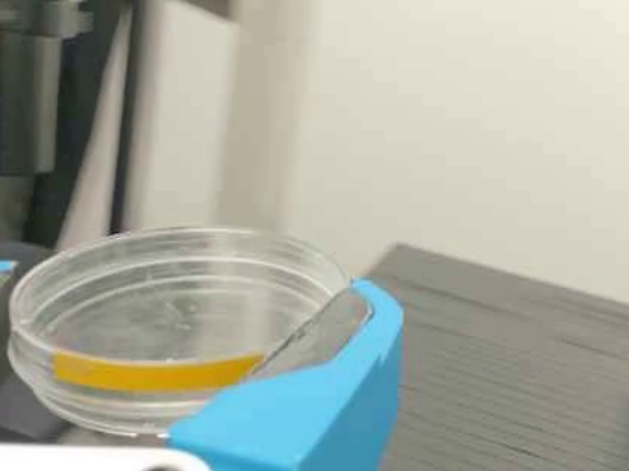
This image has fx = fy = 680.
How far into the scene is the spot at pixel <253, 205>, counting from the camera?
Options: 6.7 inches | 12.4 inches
12.4 inches

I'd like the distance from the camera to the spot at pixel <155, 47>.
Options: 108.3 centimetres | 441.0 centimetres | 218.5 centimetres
108.3 centimetres

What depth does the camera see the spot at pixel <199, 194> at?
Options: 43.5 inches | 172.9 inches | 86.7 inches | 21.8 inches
43.5 inches

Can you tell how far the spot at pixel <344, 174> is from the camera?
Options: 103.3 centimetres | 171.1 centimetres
103.3 centimetres

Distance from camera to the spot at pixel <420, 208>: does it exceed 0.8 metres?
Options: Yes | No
Yes

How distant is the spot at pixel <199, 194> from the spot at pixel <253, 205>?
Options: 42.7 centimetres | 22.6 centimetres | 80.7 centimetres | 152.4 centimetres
80.7 centimetres

